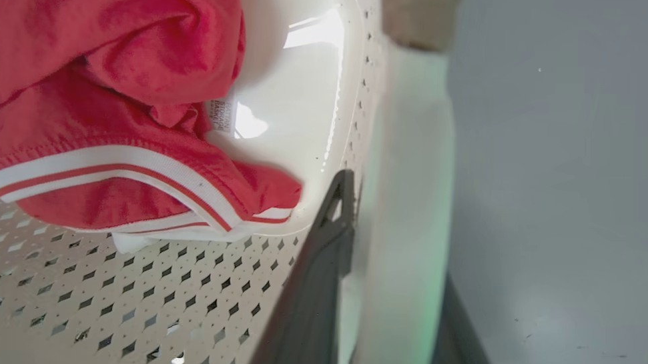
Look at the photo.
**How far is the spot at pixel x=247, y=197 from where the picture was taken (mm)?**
Estimated at 241 millimetres.

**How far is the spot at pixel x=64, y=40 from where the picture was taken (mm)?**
Estimated at 174 millimetres.

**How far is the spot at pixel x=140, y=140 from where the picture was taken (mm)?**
Estimated at 209 millimetres.

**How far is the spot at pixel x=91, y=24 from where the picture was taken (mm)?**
Estimated at 173 millimetres.

